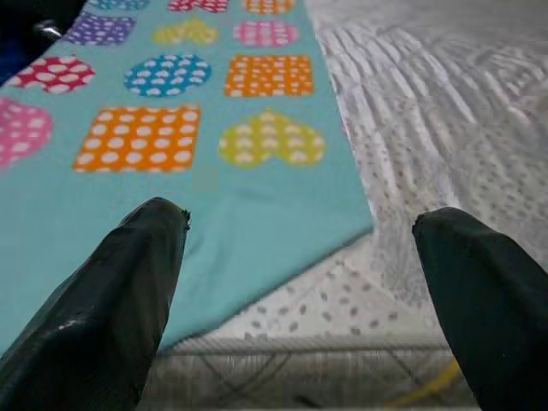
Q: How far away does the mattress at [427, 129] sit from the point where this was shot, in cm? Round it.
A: It's roughly 46 centimeters from the lens.
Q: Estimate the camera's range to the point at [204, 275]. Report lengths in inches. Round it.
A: Around 12 inches.
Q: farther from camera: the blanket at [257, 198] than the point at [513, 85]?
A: no
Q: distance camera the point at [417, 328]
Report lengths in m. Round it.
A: Approximately 0.27 meters.
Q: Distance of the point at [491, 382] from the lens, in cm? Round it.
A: Estimated at 7 centimeters.
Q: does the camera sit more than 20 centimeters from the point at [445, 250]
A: no
